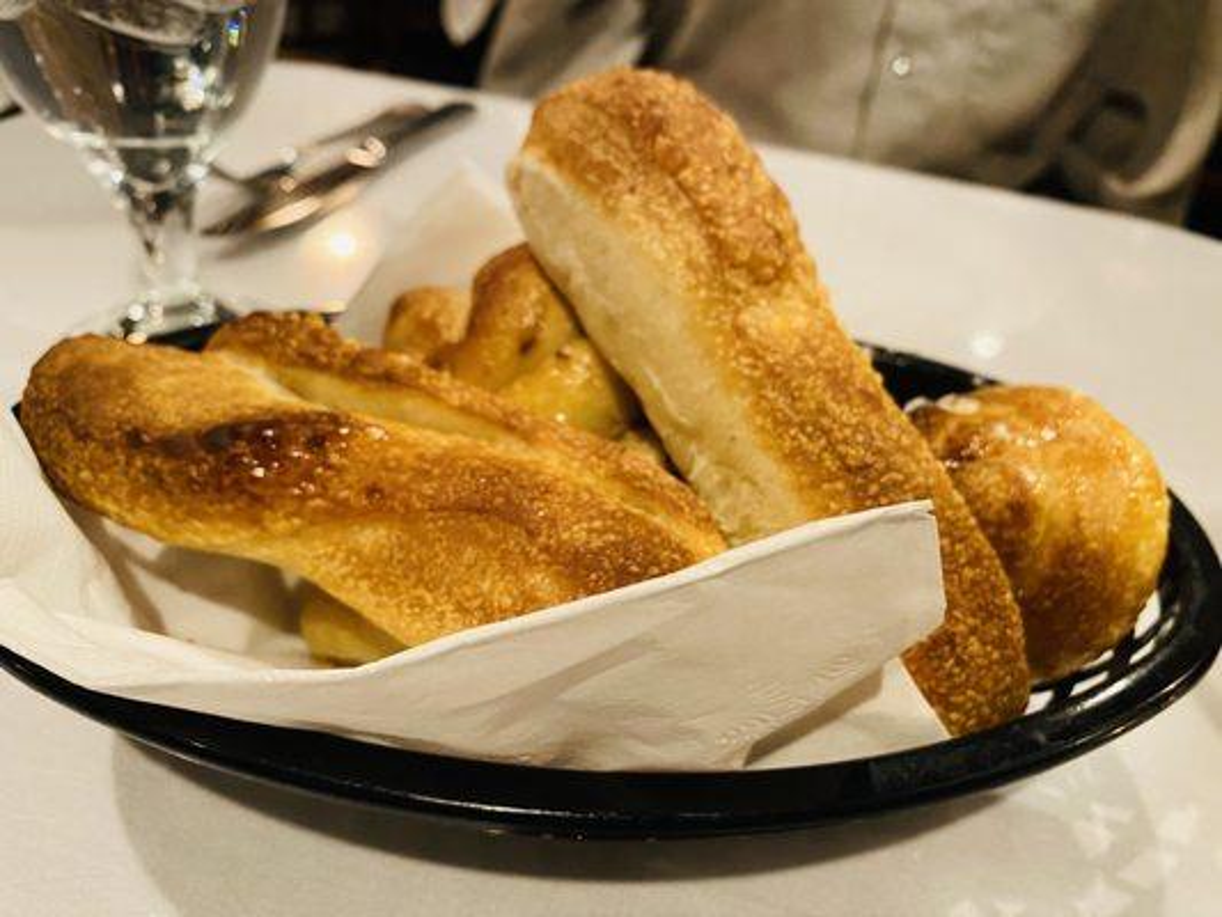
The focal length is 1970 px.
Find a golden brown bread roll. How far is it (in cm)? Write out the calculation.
Location: (358, 473)
Endpoints: (28, 397), (716, 549)
Span in pixels = sqrt((716 - 28)**2 + (549 - 397)**2) = 705 px
Real span ~ 15.3 cm
Distance = focal length * real span / span in pixels = 1970 * 15.3 / 705 = 42.8 cm
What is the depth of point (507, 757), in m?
0.40
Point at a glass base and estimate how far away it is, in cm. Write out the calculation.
Location: (159, 317)
Endpoints: (76, 328), (232, 310)
Span in pixels = sqrt((232 - 76)**2 + (328 - 310)**2) = 157 px
Real span ~ 4.9 cm
Distance = focal length * real span / span in pixels = 1970 * 4.9 / 157 = 61.5 cm
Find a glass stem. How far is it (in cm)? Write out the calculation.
Location: (166, 255)
Endpoints: (161, 189), (168, 315)
Span in pixels = sqrt((168 - 161)**2 + (315 - 189)**2) = 126 px
Real span ~ 4.0 cm
Distance = focal length * real span / span in pixels = 1970 * 4.0 / 126 = 62.5 cm
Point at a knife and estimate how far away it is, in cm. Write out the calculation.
Location: (333, 177)
Endpoints: (205, 234), (468, 104)
Span in pixels = sqrt((468 - 205)**2 + (234 - 104)**2) = 293 px
Real span ~ 10.7 cm
Distance = focal length * real span / span in pixels = 1970 * 10.7 / 293 = 71.9 cm
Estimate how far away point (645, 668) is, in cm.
39.4
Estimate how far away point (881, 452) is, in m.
0.45
